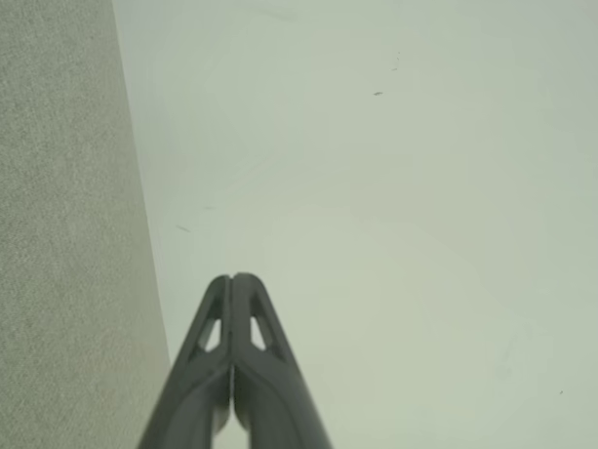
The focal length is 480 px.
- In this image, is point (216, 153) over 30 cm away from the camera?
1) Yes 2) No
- 1) Yes
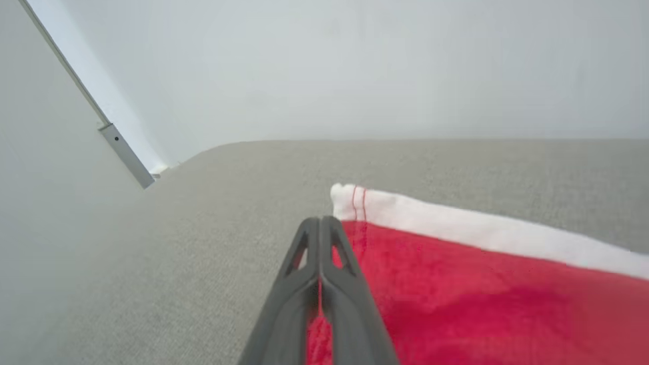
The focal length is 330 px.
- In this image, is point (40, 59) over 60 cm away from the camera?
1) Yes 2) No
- 1) Yes
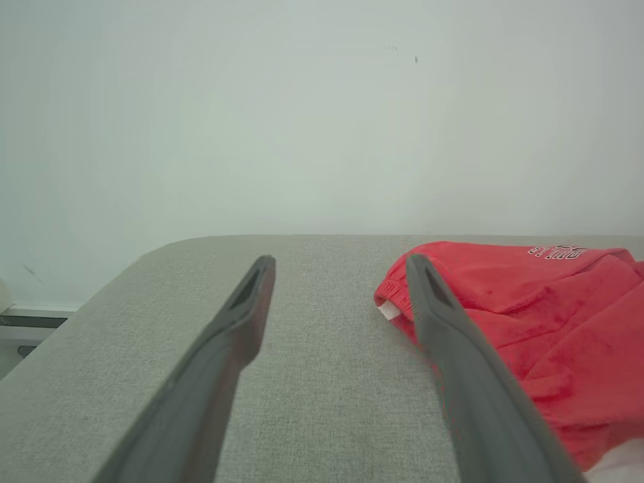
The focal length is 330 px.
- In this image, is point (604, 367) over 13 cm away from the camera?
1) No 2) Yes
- 2) Yes
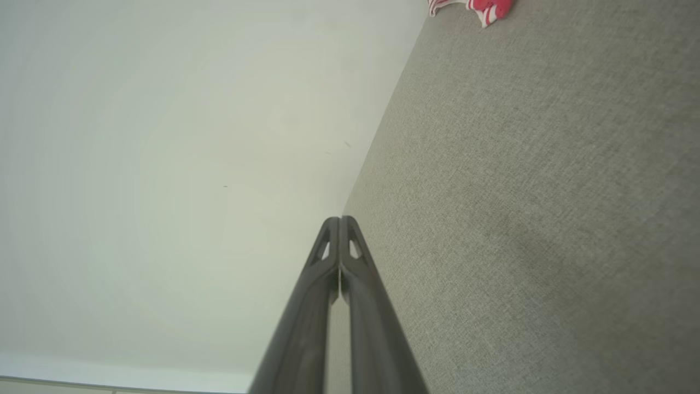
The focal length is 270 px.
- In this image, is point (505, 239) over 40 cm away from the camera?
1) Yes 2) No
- 2) No
